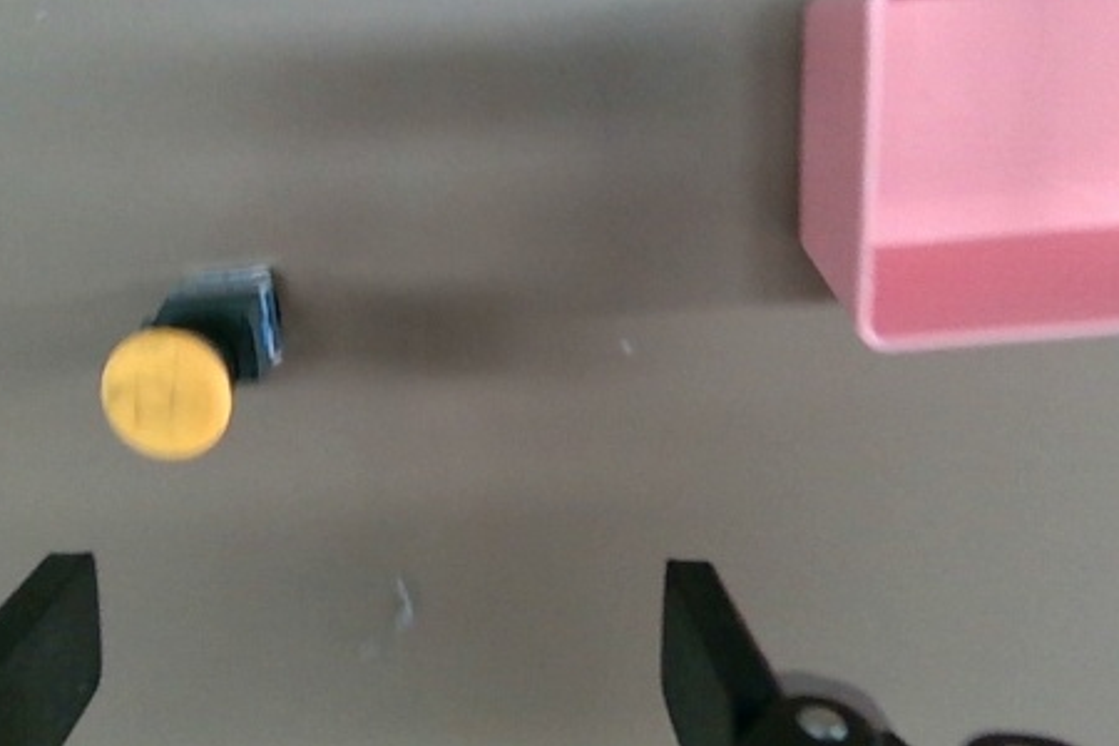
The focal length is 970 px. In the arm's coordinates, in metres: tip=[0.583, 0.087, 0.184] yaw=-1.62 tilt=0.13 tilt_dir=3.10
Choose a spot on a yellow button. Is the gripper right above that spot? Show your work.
Yellow button: at (167, 381)
Spot straight below the gripper: (417, 270)
Gap right in the picture ≈ -0.072 m
Gap up in the picture ≈ -0.012 m
Picture right, in the arm's axes = (cos(yaw), sin(yaw)) = (cos(-1.62), sin(-1.62)) = (-0.049, -0.999)
Picture up, in the arm's axes = (-sin(yaw), cos(yaw)) = (0.999, -0.049)
Move = gap right × picture right + gap up × picture up = -0.072 × (-0.049, -0.999) + (-0.012) × (0.999, -0.049) = (-0.008, 0.073) m
Target = tip + move = (0.583, 0.087) + (-0.008, 0.073) = (0.575, 0.160) m
Distance to move = √((-0.008)² + 0.073²) = 0.073 m
Lined up (within 0.02 m)? 0.073 ≥ 0.02, so no
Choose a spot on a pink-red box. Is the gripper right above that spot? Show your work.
Pink-red box: at (1025, 130)
Spot straight below the gripper: (417, 270)
Gap right in the picture ≈ 0.216 m
Gap up in the picture ≈ 0.049 m
Picture right, in the arm's axes = (cos(yaw), sin(yaw)) = (cos(-1.62), sin(-1.62)) = (-0.049, -0.999)
Picture up, in the arm's axes = (-sin(yaw), cos(yaw)) = (0.999, -0.049)
Move = gap right × picture right + gap up × picture up = 0.216 × (-0.049, -0.999) + 0.049 × (0.999, -0.049) = (0.038, -0.218) m
Target = tip + move = (0.583, 0.087) + (0.038, -0.218) = (0.621, -0.131) m
Distance to move = √(0.038² + (-0.218)²) = 0.221 m
Lined up (within 0.02 m)? 0.221 ≥ 0.02, so no
